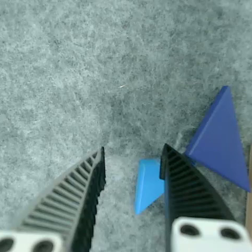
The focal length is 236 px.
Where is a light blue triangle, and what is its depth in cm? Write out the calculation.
Position in the image: (148, 183)
Edges: (149, 159), (149, 205)
Span in pixels = 205 - 159 = 46 px
Physical span ≈ 3.0 cm
Depth = focal length · physical span / span in pixels = 236 · 3.0 / 46 = 15.4 cm
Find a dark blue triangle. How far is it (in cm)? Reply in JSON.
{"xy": [220, 136], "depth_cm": 14.0}
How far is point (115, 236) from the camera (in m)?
0.158
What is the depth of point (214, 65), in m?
0.143
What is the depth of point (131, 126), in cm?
14.7
